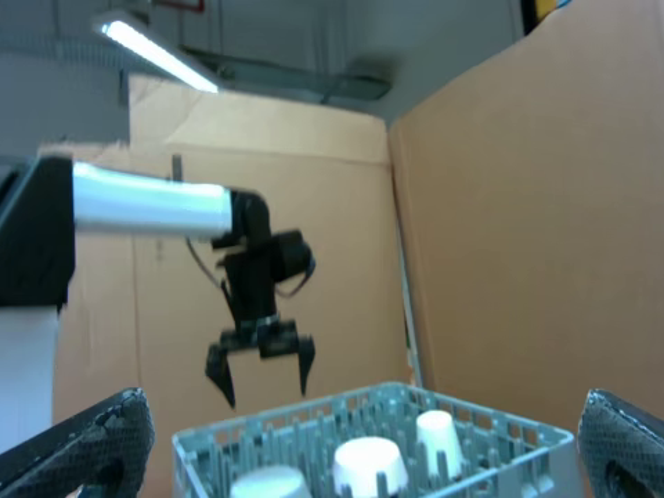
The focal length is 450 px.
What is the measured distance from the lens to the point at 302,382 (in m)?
0.596

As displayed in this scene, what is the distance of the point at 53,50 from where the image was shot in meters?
3.190

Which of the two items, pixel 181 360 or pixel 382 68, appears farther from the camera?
pixel 382 68

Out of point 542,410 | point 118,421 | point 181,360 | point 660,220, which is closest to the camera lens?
point 118,421

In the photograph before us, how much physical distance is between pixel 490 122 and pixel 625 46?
255 mm

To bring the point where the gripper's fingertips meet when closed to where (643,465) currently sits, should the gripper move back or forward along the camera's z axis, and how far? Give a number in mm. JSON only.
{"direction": "back", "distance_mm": 25}

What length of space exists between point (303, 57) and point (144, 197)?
3.602m

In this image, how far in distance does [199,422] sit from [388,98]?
359.2 cm

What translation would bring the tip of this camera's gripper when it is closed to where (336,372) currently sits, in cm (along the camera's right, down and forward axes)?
(0.6, 24.8, 93.2)

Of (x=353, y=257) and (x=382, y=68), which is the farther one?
(x=382, y=68)

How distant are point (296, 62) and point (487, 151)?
10.593ft

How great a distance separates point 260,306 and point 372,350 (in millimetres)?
555

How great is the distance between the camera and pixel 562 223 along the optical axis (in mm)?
691

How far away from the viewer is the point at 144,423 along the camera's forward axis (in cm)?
9.7

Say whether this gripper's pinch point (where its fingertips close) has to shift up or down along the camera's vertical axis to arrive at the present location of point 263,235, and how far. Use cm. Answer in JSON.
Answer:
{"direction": "up", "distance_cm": 5.1}

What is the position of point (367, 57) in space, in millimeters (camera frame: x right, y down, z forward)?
(290, -1548, 3600)

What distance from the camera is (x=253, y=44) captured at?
11.598 feet

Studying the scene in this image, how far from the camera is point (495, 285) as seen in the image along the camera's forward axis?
82.5 centimetres

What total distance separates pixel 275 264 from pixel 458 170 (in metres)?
0.473

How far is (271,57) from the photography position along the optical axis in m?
3.602

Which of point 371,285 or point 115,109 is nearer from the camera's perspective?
point 371,285

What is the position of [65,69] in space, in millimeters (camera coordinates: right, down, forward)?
(-1889, -1277, 3308)

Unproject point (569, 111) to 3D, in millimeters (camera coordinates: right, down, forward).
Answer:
(366, -213, 664)

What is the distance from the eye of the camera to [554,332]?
2.367 ft

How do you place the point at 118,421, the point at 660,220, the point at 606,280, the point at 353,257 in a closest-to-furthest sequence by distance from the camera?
1. the point at 118,421
2. the point at 660,220
3. the point at 606,280
4. the point at 353,257

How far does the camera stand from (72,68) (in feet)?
10.911

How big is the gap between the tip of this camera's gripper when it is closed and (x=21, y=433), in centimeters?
39.3
